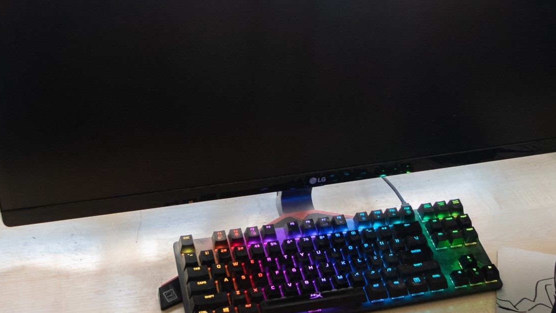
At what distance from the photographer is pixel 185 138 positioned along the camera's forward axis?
0.79 m

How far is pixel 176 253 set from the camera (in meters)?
0.85

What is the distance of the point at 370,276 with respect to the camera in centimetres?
82

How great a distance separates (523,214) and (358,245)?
29 cm

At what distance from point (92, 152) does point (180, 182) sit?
0.37ft

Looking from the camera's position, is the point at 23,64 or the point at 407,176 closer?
the point at 23,64

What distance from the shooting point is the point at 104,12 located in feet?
2.29

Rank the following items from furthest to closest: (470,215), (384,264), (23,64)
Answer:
(470,215), (384,264), (23,64)

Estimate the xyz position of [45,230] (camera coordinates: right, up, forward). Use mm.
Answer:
(-331, -105, 946)

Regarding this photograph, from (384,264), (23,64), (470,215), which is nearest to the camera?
(23,64)

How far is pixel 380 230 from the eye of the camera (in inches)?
34.2

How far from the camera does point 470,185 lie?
105cm

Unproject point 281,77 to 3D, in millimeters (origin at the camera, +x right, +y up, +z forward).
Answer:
(4, 94, 784)

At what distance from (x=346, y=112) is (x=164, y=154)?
0.76 ft

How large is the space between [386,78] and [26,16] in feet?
1.39

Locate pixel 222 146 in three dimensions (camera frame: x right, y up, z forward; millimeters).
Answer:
(-68, 12, 812)

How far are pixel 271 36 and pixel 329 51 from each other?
0.07 meters

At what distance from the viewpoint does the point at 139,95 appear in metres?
0.75

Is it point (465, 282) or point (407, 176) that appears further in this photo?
point (407, 176)

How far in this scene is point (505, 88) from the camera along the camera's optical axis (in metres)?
0.88

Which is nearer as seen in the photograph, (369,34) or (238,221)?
(369,34)

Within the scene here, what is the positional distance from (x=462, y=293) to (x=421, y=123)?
0.22 metres

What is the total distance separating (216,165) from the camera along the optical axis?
0.82 metres
